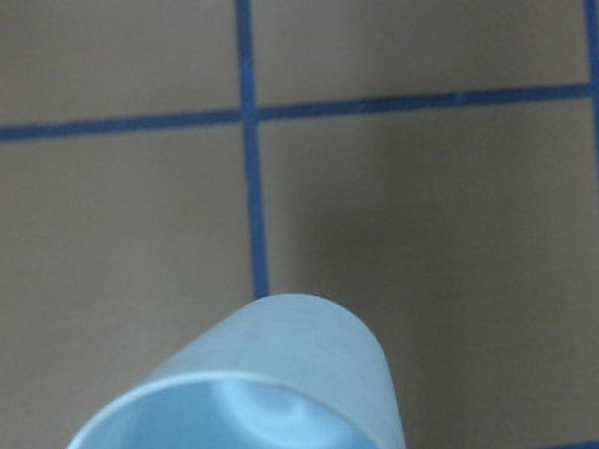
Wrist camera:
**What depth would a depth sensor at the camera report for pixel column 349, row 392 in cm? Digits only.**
13.2

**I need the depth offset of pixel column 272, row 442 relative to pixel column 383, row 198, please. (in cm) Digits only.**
-27.7

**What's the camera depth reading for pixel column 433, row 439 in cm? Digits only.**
45.1

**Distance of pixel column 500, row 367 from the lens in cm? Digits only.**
46.1

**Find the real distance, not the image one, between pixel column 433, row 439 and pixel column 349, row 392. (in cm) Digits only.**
34.7

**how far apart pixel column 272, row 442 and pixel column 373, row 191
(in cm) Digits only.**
29.7

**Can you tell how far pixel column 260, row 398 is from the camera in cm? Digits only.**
20.2

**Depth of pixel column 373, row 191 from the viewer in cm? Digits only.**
47.6

